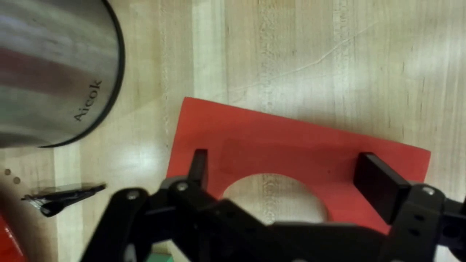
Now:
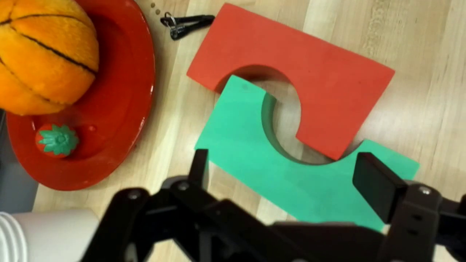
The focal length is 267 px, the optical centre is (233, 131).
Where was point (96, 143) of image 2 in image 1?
out of view
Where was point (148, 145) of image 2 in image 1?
out of view
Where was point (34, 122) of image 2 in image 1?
out of view
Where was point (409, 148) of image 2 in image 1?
out of view
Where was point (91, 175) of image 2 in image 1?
out of view
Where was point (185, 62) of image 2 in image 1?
[71, 242]
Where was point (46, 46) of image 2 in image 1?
out of view
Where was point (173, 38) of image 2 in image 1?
[46, 215]
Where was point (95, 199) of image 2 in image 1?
out of view
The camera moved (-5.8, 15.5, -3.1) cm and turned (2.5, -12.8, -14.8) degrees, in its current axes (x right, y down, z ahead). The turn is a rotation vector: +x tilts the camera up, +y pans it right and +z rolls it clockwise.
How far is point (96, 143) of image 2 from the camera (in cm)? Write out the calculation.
Same point in image 1: out of view, so can't triangulate
Estimated depth ≈ 33.2 cm
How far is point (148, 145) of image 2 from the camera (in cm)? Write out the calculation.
Same point in image 1: out of view, so can't triangulate
Estimated depth ≈ 30.7 cm
